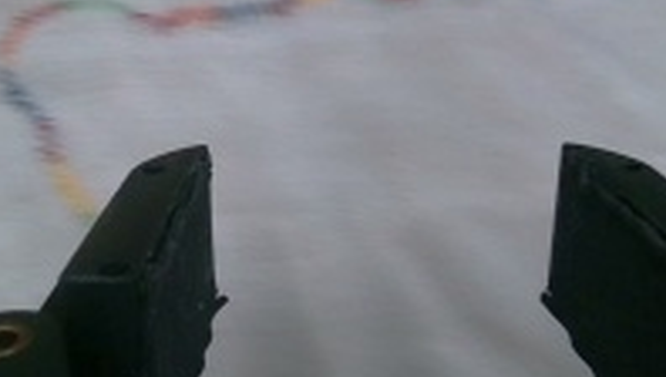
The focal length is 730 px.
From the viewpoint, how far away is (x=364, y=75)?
6.46 inches

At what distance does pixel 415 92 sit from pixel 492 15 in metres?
0.031

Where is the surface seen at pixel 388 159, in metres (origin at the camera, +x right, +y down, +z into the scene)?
(0.012, -0.006, 0.155)

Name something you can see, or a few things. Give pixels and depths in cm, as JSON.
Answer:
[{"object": "cloth", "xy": [418, 62], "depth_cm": 16.7}]

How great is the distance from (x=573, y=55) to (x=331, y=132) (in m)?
0.062

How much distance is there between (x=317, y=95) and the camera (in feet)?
0.528

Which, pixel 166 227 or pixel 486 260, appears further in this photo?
pixel 486 260

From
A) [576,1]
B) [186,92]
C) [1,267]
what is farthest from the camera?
[576,1]

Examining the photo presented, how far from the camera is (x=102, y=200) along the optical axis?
0.145 metres

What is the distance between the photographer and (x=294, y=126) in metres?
0.157

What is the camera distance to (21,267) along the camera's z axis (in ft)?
0.451

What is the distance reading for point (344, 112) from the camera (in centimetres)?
15.9

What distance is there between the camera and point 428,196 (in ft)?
0.499

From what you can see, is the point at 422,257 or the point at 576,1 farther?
the point at 576,1

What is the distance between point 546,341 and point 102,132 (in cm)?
9.8

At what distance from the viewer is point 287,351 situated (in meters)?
0.136

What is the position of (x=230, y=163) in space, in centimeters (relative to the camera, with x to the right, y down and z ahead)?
(-2.1, -0.5, 15.1)

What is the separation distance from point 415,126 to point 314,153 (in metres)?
0.023
